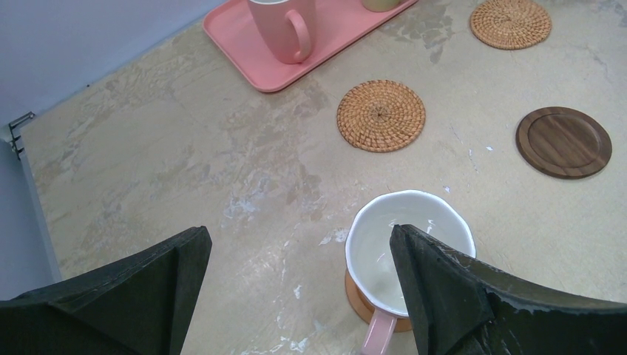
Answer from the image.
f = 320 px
Where is the cup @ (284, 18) located with respect to the camera? Answer as x, y, z in inches, with axes x right, y down, z forward. Answer: (-1.6, -7.5, 14.5)
